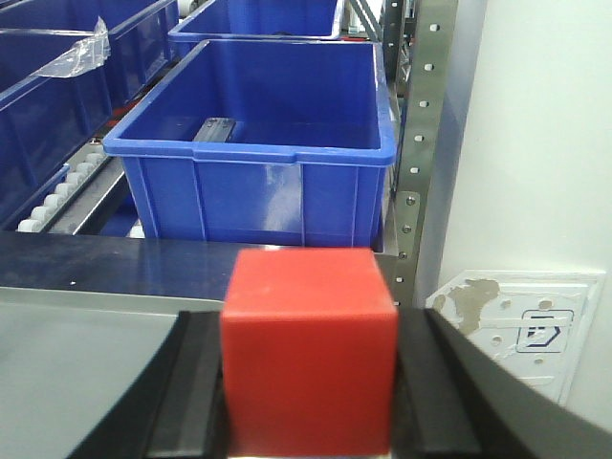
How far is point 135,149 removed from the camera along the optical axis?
0.563m

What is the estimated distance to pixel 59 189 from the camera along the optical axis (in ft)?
2.652

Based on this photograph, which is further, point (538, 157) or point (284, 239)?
point (538, 157)

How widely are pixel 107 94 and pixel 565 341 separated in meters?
1.031

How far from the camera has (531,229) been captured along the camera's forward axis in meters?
0.817

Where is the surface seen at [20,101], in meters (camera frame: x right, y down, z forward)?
(-0.431, -0.172, 0.730)

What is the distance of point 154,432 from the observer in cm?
7.3

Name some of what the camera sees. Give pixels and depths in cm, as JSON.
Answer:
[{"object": "red block", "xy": [308, 349], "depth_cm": 8.6}]

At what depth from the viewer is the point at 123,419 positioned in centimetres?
7.6

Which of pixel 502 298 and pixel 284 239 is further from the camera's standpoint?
pixel 502 298

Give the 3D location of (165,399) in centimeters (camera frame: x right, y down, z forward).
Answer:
(-2.3, 3.1, 8.1)

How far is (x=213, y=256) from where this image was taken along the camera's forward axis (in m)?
0.600

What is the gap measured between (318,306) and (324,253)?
0.021 m

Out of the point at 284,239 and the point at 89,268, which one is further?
the point at 284,239

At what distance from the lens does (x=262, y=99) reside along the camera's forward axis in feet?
3.259

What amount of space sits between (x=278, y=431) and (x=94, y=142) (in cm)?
100.0

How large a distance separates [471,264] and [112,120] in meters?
0.802

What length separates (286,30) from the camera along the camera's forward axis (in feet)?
4.512
